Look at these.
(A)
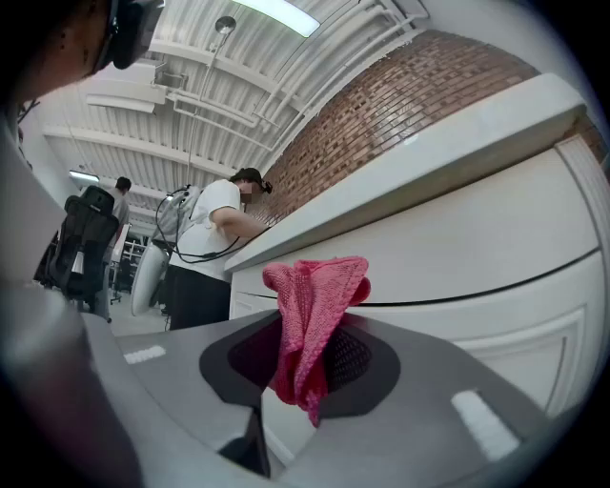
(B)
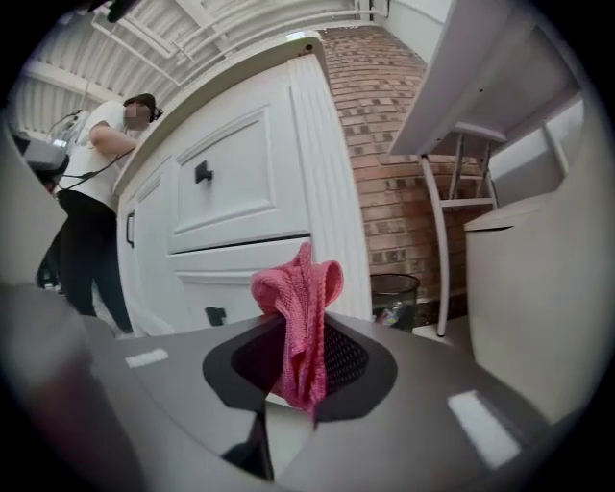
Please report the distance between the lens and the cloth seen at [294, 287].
Approx. 3.6 inches
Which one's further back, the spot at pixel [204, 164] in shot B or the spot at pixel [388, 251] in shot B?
The spot at pixel [388, 251] in shot B
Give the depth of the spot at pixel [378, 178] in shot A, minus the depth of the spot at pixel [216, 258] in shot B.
-2.3 inches
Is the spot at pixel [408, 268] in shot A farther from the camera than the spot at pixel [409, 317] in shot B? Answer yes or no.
No
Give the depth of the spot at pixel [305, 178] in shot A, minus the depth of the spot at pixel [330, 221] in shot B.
43.5 inches
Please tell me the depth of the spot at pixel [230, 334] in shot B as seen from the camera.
Approx. 2.5 inches
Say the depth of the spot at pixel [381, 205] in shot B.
Approx. 22.4 inches
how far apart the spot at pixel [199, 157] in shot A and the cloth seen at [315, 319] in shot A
Approx. 143.5 inches
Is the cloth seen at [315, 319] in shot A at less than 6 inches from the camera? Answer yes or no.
Yes
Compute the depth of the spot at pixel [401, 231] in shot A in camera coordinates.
Approx. 5.3 inches
